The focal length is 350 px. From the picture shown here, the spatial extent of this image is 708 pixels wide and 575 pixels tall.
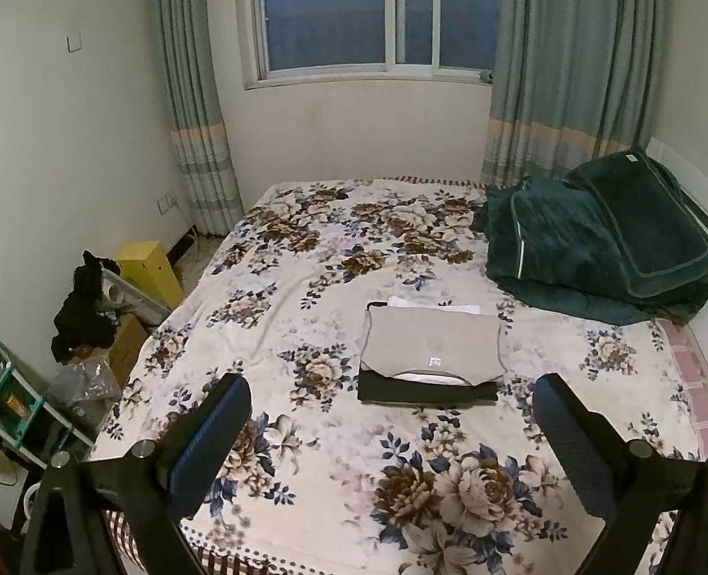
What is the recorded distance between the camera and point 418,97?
1567mm

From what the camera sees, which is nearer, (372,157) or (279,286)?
(279,286)

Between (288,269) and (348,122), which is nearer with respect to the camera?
(288,269)

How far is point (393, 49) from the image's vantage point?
150.6 centimetres

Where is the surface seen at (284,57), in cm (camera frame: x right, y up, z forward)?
(-45.7, 135.7, 170.2)

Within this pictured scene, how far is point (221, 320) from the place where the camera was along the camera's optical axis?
41.22 inches

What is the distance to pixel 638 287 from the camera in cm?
78.9

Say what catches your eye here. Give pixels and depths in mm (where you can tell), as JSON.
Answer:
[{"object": "yellow box", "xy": [149, 267], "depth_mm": 1633}, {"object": "black garment", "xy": [82, 312]}, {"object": "small teal shelf", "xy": [3, 399]}, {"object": "bed", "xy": [331, 461], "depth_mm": 698}]

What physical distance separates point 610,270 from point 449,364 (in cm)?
64.2

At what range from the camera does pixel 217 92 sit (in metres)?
1.77

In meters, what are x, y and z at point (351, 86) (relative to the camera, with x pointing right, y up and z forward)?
(-0.037, 1.069, 1.620)

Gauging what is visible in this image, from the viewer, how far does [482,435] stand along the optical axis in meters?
0.71

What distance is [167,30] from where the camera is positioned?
1331 mm

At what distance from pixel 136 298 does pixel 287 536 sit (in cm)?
140.3

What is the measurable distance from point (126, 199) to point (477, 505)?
7.246 feet

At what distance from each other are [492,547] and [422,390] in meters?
0.39

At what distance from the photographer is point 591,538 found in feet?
1.51

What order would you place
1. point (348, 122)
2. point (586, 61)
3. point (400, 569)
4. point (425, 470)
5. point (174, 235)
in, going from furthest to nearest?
point (174, 235)
point (348, 122)
point (586, 61)
point (425, 470)
point (400, 569)
